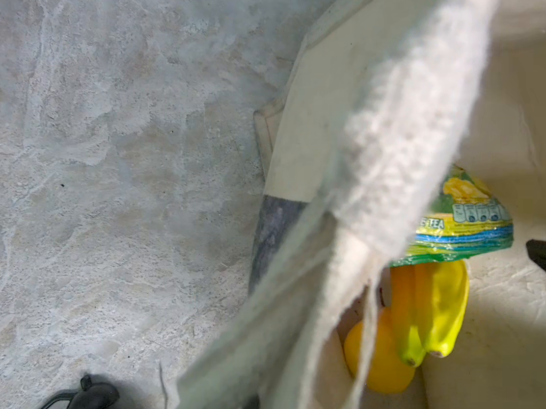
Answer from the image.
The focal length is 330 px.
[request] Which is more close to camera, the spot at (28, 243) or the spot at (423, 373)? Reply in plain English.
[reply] The spot at (28, 243) sits closer.
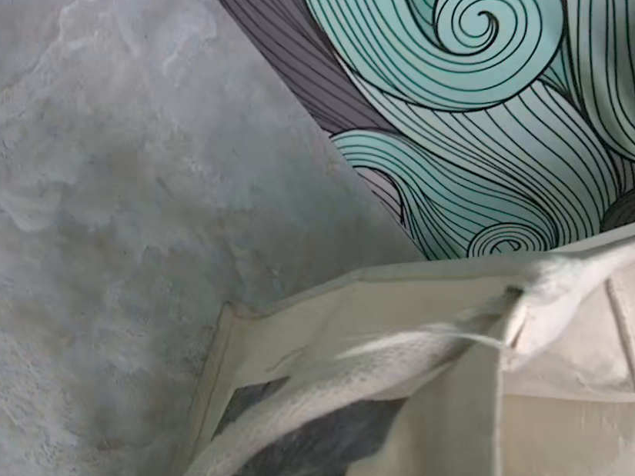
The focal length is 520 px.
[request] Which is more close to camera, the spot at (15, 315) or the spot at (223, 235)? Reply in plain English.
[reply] The spot at (15, 315) sits closer.
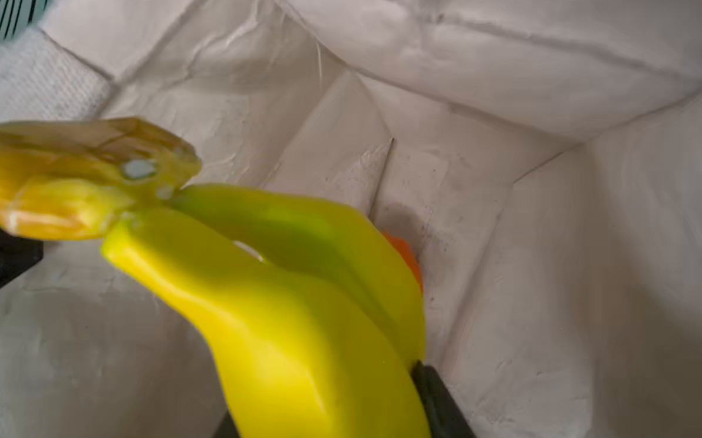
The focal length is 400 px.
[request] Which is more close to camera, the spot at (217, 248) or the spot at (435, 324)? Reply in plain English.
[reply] The spot at (217, 248) sits closer.
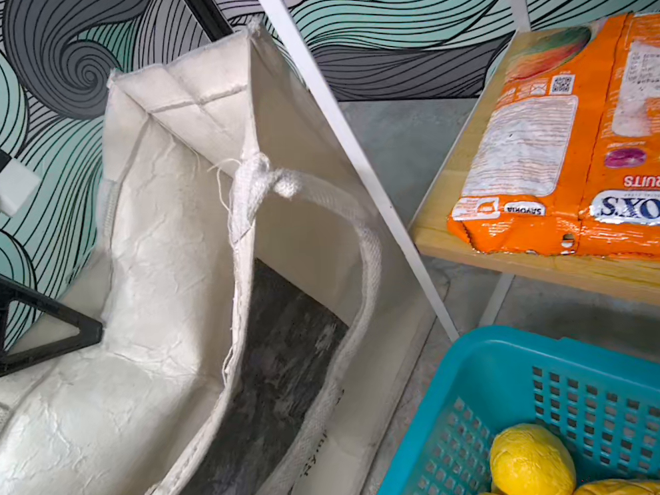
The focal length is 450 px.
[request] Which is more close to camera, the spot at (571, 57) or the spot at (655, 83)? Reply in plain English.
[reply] The spot at (655, 83) sits closer.
